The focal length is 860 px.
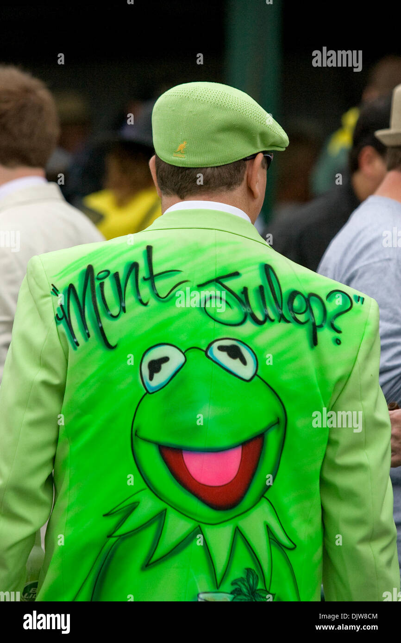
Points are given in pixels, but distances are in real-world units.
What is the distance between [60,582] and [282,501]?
19.7 inches

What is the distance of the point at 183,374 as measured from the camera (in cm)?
179

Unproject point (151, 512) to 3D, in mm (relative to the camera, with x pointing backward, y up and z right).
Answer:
(-1787, -398, -102)

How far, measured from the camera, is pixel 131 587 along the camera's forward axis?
71.1 inches

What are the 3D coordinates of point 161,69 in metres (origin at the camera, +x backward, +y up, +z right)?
(-8.07, 2.36, -0.37)

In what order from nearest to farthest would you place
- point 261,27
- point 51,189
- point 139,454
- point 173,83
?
point 139,454 → point 51,189 → point 261,27 → point 173,83

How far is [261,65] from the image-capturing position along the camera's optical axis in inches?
221

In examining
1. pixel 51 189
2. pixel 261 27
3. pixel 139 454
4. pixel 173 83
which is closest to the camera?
pixel 139 454

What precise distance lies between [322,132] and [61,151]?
2.41 m

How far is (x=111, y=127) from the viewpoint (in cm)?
782

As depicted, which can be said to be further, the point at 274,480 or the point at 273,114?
the point at 273,114

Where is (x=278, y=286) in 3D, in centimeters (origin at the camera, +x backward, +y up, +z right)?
(-183, 8, 17)

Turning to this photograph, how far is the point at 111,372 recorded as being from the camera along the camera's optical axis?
1.79 meters

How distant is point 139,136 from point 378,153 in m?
1.49

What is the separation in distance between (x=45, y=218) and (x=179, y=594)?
1644 mm

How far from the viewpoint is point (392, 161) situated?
276 cm

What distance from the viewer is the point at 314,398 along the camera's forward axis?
180 centimetres

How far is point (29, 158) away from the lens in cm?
318

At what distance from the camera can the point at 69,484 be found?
180 centimetres

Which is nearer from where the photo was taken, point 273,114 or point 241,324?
point 241,324

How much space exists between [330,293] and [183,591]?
0.70m

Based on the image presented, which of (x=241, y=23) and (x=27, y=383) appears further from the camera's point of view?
(x=241, y=23)
